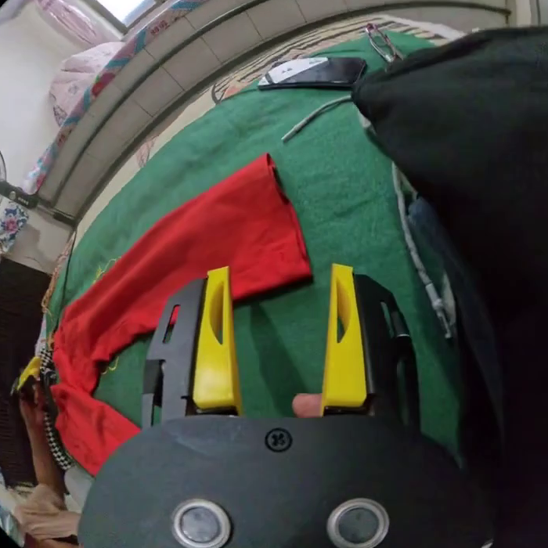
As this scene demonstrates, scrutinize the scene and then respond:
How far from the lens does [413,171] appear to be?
7.0 centimetres

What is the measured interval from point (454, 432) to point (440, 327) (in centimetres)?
9.1

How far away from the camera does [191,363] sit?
0.234 ft

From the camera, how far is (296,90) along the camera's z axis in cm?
29.4

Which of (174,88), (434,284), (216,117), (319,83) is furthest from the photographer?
(174,88)

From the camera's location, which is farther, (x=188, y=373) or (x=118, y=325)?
(x=118, y=325)

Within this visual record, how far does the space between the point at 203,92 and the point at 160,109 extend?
2.187ft

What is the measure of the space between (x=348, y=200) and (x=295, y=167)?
0.09m

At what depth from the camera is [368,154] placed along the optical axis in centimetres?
20.6

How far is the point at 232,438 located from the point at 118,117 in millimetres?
1501

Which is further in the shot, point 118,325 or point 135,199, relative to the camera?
point 135,199

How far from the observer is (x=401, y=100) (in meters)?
0.07

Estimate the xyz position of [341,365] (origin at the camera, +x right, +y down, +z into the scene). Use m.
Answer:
(0.023, 0.031, 0.069)

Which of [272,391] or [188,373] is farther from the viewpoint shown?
[272,391]

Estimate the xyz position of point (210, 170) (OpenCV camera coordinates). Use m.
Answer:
(-0.107, -0.171, 0.332)

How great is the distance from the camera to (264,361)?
0.20 meters

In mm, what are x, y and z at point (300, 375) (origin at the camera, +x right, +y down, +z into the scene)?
(22, 89, 180)

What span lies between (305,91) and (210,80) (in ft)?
3.23

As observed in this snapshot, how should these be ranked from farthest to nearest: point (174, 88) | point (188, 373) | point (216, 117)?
point (174, 88), point (216, 117), point (188, 373)

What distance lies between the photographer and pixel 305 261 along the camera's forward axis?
0.20m

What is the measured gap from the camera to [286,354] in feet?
0.63

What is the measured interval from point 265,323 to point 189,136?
0.43m

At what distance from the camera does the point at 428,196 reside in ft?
0.23
